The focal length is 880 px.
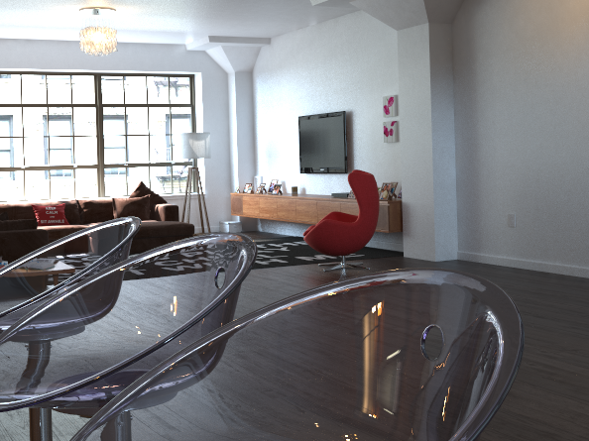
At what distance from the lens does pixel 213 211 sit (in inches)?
556

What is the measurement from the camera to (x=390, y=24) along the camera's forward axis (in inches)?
383

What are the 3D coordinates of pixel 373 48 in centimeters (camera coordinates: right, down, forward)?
(97, -213, 1076)

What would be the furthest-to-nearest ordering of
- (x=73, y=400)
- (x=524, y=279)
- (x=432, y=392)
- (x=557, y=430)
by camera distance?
(x=524, y=279) → (x=557, y=430) → (x=73, y=400) → (x=432, y=392)

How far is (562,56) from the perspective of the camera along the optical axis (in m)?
7.94

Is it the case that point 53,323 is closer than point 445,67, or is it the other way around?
point 53,323

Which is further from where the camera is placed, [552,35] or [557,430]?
[552,35]

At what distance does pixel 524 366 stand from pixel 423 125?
5009 mm

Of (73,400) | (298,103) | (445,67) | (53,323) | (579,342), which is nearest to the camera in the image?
(73,400)

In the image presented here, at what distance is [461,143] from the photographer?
30.6 feet

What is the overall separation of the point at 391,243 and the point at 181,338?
9.48 meters

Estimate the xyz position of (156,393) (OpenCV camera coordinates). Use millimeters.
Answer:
(-166, 208, 1074)

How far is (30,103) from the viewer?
13.1 metres

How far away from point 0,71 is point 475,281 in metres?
12.9

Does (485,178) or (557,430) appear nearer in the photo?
(557,430)

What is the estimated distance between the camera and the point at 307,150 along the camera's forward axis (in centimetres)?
1228

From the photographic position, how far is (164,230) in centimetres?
1126

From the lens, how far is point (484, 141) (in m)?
9.00

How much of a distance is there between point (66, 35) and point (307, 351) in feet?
39.6

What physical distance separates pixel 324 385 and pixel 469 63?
8.45 meters

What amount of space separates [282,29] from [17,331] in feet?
36.7

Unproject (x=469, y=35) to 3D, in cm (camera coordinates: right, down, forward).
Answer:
(183, -194, 909)

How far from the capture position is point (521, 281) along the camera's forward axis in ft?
25.4
